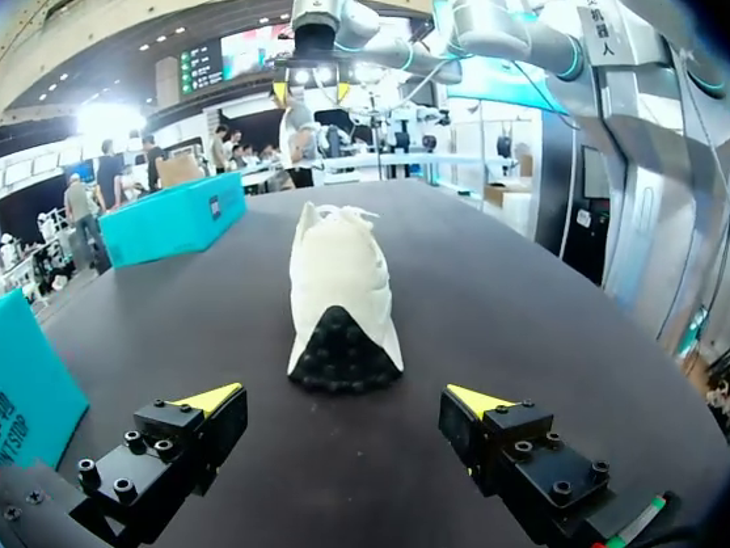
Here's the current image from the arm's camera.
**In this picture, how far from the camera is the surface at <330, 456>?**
5.8 in.

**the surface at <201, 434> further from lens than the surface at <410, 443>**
Nope.

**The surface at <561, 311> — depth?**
10.5 in.

